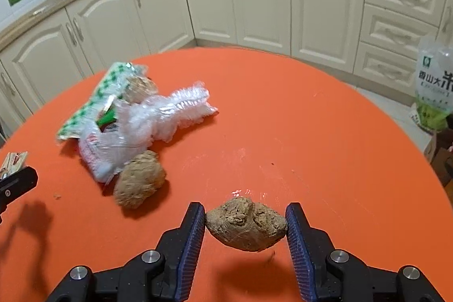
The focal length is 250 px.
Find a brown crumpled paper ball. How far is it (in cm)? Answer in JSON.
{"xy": [245, 225], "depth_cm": 11.2}
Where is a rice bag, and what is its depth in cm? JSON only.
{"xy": [439, 78], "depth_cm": 91.6}
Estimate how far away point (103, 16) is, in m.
1.130
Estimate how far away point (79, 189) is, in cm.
19.7
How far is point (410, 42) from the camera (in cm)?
98.3
